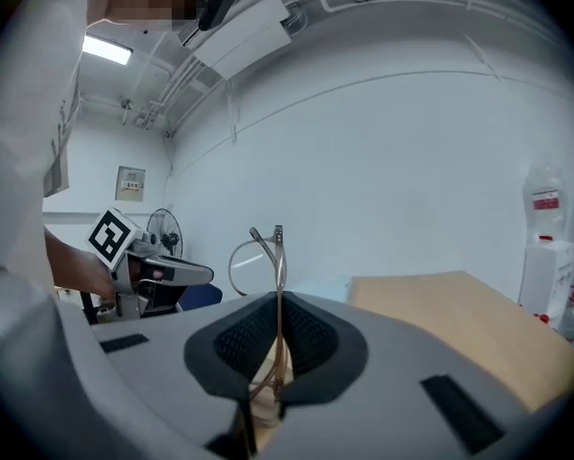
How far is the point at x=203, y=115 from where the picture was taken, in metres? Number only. 1.750
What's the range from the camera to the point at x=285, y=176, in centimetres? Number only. 111.6
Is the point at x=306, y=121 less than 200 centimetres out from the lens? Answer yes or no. Yes
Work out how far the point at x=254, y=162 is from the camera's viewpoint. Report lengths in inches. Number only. 49.7
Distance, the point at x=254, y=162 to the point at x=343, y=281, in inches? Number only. 47.0
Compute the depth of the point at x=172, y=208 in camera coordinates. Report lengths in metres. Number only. 2.197
